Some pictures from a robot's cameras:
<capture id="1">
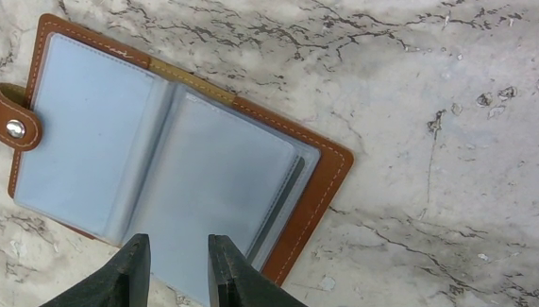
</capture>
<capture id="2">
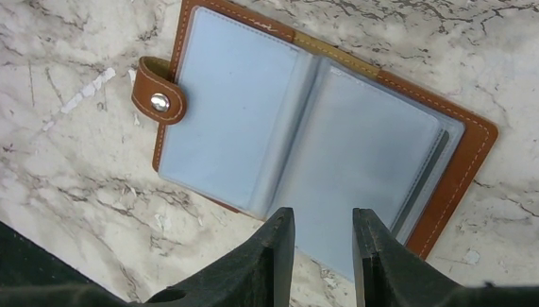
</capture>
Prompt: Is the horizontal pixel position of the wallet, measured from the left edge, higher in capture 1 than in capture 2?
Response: no

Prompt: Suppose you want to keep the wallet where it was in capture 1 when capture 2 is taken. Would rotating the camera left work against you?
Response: yes

